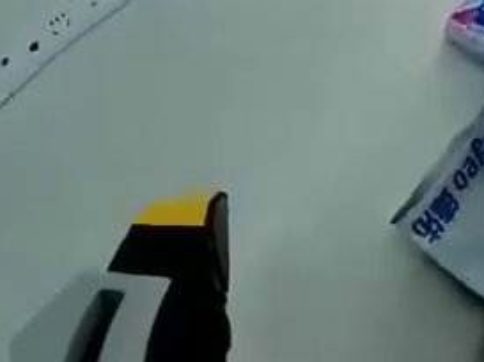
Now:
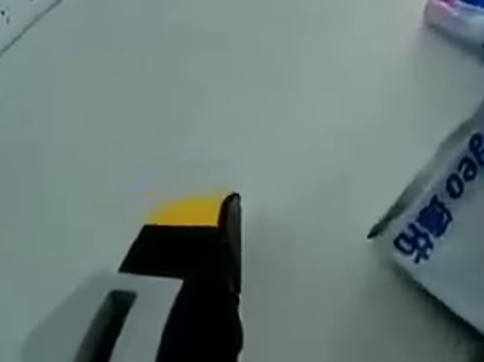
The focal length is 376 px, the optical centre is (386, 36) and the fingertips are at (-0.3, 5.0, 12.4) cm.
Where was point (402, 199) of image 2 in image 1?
[418, 190]
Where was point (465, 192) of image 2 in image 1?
[469, 185]
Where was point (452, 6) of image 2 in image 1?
[468, 27]
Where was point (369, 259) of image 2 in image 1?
[391, 242]
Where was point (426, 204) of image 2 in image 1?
[438, 195]
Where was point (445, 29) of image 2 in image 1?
[463, 46]
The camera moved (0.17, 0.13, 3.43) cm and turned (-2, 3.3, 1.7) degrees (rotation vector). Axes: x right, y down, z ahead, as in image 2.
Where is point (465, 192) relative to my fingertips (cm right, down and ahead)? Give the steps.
In image 1: (469, 185)
Lens distortion: significant, but it mostly cancels in the depth
With the camera's turn undone = (469, 185) rotated by (2, -3.3, -1.7) degrees = (450, 166)
Disparity in y = 166 - 192 = -26 px
Pixels from centre = 166 - 36 = 130 px
Depth = (focal length * move down - pixels from centre * move ahead) / disparity = (376 * 0.13 - 130 * 3.43) / (-26) = (48.88 - 445.9) / (-26) = -397.02 / (-26) = 15.3 cm
Right of the camera ≈ 3.5 cm
Down from the camera ≈ 6.9 cm
From the fingertips = (right, down, depth) - fingertips = (3.5, 6.9, 15.3) - (-0.3, 5.0, 12.4) = (3.8, 1.9, 2.9) cm
Between the fingers? no
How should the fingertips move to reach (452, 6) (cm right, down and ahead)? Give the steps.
In image 1: (468, 27)
Lens distortion: small
With the camera's turn undone = (468, 27) rotated by (2, -3.3, -1.7) degrees = (445, 12)
Disparity in x = 445 - 452 = -7 px, too small to triangulate
Depth by eye ≈ 21.9 cm
Right of the camera = (x - centre x) * depth / focal length = (452 - 386) * 21.9 / 376 = 3.8 cm
Down from the camera = (y - centre y) * depth / focal length = (6 - 36) * 21.9 / 376 = -1.7 cm
From the fingertips = (right, down, depth) - fingertips = (3.8, -1.7, 21.9) - (-0.3, 5.0, 12.4) = (4.1, -6.7, 9.5) cm
Between the fingers? no
